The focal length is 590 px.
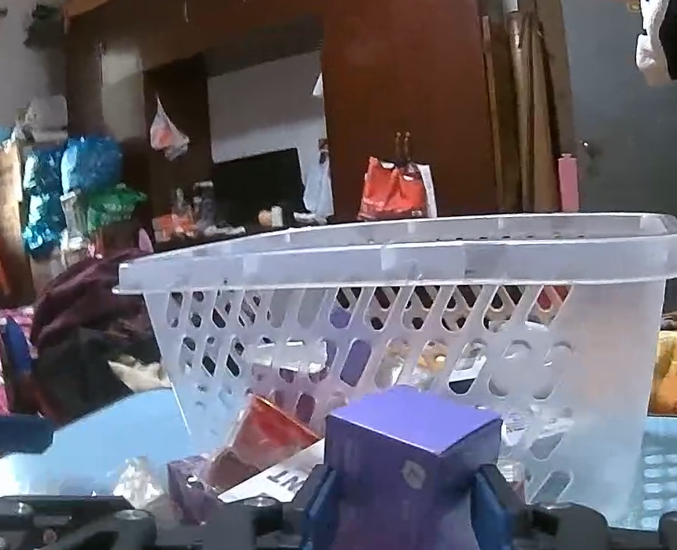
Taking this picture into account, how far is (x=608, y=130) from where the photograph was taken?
7.926 ft

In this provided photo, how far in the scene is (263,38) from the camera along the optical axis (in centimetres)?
290.0

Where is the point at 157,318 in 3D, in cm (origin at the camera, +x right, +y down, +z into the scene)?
(-9.6, 2.1, 30.0)

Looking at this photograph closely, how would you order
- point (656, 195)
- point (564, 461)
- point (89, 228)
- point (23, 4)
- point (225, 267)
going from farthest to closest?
point (23, 4), point (89, 228), point (656, 195), point (225, 267), point (564, 461)

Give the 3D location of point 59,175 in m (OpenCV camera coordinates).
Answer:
(-1.689, -0.627, 3.242)

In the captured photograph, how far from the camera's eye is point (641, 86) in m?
2.311

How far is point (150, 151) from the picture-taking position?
128.33 inches

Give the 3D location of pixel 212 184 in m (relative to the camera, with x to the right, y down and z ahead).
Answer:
(-0.749, -0.540, 3.405)

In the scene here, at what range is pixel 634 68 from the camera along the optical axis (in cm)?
230.6

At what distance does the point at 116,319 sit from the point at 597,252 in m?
1.356

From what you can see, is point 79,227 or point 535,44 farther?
point 79,227

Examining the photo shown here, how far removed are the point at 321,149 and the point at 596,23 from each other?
1580 mm

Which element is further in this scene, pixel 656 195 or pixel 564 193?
pixel 564 193

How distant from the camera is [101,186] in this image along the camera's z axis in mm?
3183

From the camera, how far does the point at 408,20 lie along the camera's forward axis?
243.6 cm

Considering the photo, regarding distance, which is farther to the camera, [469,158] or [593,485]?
[469,158]

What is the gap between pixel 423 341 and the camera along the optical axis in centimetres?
22.6

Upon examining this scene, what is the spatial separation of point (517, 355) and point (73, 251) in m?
3.247

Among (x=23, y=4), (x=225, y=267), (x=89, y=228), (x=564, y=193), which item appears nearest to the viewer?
(x=225, y=267)

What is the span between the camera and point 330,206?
297.9 cm

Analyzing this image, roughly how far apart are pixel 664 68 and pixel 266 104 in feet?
8.496

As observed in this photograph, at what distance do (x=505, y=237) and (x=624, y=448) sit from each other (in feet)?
0.599

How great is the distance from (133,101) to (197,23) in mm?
636
